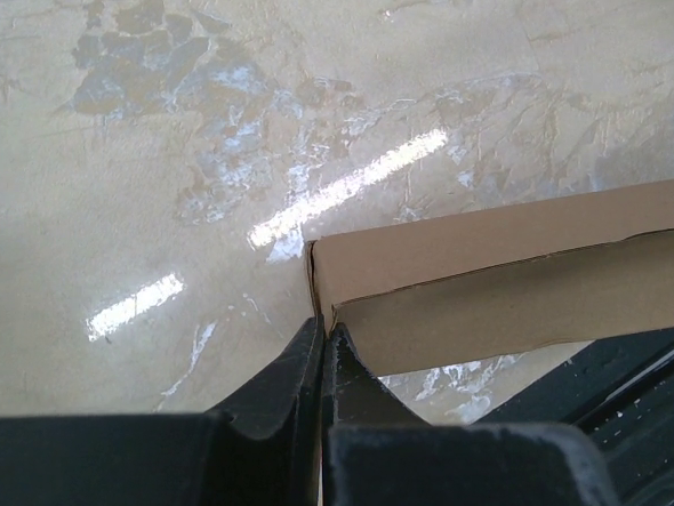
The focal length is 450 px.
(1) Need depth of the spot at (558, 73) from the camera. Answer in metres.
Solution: 0.272
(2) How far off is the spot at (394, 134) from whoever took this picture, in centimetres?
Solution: 26.1
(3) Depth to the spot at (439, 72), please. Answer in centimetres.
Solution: 26.6
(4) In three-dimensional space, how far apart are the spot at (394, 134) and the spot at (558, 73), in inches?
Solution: 4.4
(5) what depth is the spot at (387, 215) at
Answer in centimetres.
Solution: 25.6
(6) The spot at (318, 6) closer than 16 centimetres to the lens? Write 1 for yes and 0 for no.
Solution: 0
